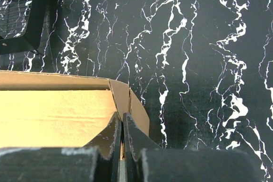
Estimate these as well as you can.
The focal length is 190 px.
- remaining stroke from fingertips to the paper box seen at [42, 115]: 1.9 centimetres
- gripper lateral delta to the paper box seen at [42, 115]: 7.8 centimetres to the left
